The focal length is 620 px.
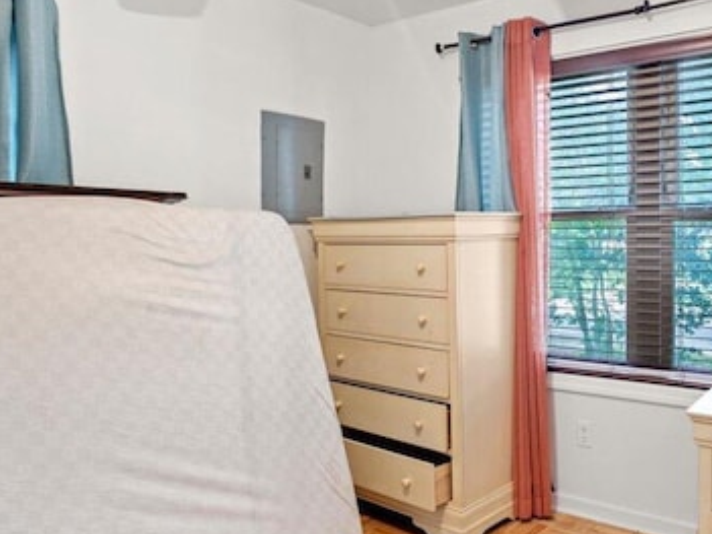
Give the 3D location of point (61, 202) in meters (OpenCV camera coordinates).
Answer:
(-0.69, -0.16, 1.64)

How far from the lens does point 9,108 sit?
83.2 inches

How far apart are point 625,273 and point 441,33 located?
1484 mm

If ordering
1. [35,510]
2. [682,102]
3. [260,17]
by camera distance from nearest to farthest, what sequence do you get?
[35,510] → [682,102] → [260,17]

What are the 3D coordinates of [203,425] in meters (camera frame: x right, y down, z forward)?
(-0.37, 0.40, 1.70)

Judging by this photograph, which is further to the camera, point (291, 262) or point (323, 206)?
point (323, 206)

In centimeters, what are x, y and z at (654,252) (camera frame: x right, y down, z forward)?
(120, -5, 232)

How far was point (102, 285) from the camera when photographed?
162 centimetres

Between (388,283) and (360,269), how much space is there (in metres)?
0.17

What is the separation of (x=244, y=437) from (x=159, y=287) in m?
0.46

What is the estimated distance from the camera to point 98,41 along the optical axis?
2.37 metres

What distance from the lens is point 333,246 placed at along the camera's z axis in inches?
107

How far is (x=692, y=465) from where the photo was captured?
2.20 meters

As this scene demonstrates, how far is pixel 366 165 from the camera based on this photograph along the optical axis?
10.8 feet

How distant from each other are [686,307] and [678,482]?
2.20 ft

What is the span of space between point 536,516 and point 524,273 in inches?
40.0

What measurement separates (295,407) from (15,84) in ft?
4.49

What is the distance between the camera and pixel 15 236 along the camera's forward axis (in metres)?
1.54

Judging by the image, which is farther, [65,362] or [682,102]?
[682,102]

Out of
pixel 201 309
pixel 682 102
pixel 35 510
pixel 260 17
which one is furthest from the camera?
pixel 260 17

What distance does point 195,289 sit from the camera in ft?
5.75

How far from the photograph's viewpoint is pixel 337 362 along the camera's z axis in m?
2.75
